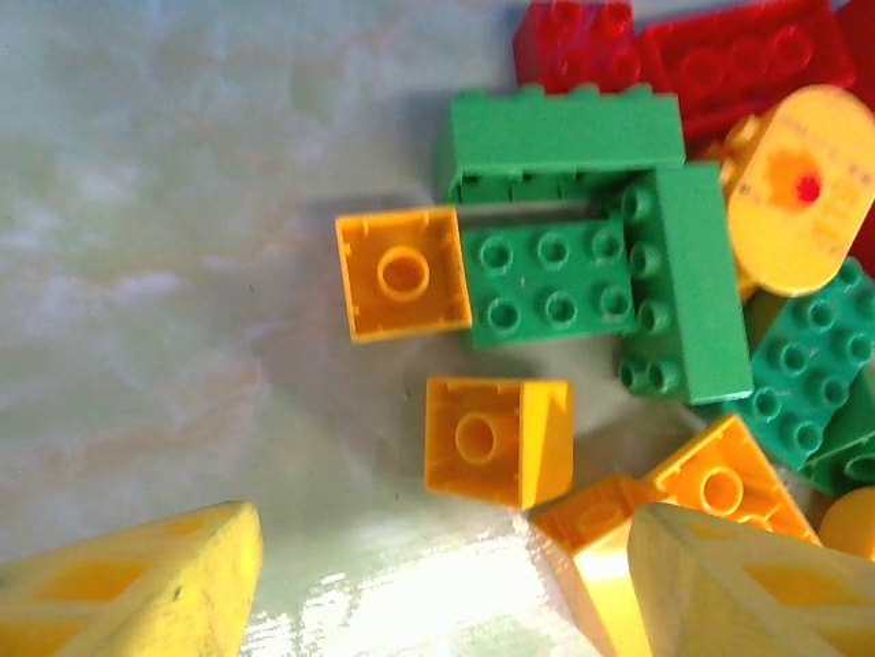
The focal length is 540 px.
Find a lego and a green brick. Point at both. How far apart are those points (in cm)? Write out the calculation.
Lego: at (499, 434), depth: about 13.9 cm
Green brick: at (527, 144), depth: about 13.7 cm
Offset across the image: about 7.5 cm
Depth offset = 13.9 - 13.7 = 0.2 cm
Total distance = sqrt(offset across the image^2 + depth offset^2) = sqrt(7.5^2 + 0.2^2) = 7.5 cm
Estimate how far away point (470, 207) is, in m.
0.165
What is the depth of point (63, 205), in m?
0.148
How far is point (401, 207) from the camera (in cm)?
16.3
